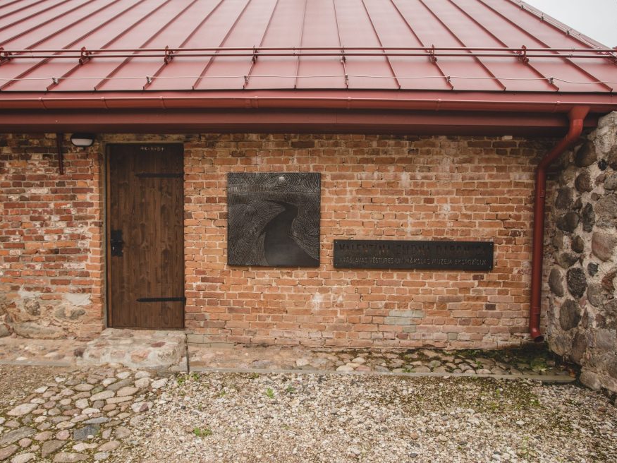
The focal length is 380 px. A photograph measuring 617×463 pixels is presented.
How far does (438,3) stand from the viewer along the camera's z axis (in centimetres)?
550

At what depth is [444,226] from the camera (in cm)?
398

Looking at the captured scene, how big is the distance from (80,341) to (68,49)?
3308mm

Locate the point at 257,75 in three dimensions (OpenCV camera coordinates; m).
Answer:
(-0.50, -1.53, 3.68)

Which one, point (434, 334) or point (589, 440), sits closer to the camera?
point (589, 440)

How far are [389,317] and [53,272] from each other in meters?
3.67

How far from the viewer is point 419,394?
128 inches

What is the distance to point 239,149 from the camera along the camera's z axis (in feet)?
13.0

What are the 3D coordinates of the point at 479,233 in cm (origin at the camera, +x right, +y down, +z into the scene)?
(178, 2, 399)

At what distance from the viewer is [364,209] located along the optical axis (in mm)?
3969

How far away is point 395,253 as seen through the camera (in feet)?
13.0

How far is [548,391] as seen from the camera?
3325 mm

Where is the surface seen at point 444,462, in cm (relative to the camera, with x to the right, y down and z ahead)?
(88, 150, 247)

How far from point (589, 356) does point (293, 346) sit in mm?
2727

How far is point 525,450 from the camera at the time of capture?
2602 millimetres

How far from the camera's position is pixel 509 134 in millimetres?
3790

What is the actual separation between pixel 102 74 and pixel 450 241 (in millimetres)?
3956

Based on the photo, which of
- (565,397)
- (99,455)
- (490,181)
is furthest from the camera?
(490,181)

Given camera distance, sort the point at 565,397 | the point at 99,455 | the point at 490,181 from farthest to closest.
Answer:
the point at 490,181 → the point at 565,397 → the point at 99,455

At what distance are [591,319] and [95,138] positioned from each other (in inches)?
202

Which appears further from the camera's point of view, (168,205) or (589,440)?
(168,205)

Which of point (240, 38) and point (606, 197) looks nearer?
point (606, 197)

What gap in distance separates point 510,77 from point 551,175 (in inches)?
43.0
